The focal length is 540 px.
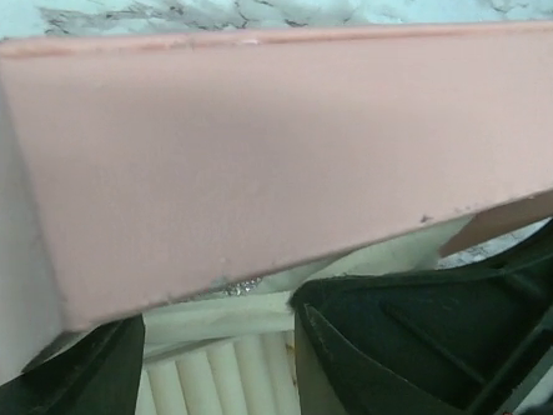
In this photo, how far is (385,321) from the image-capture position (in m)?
0.21

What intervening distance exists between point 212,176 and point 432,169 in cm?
4.5

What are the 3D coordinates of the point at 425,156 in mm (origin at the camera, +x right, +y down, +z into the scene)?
(29, -10, 111)

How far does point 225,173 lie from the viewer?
0.312 feet

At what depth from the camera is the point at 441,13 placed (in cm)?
47.4

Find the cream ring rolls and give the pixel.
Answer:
[210, 405]

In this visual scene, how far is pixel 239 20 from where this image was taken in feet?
1.19

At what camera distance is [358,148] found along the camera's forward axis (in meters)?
0.11

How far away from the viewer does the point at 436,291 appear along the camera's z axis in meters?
0.21

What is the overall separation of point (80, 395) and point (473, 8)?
50.6 cm

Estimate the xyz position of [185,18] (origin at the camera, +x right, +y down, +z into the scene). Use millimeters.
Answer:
(-57, -116, 340)

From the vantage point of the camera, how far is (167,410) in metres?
0.25

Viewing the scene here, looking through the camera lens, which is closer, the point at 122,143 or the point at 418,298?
the point at 122,143

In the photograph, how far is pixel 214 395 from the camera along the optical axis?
0.854 feet

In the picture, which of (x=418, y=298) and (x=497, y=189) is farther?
(x=418, y=298)

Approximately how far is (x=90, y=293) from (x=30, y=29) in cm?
25.4

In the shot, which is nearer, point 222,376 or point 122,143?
point 122,143

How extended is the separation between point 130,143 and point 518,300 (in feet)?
0.55
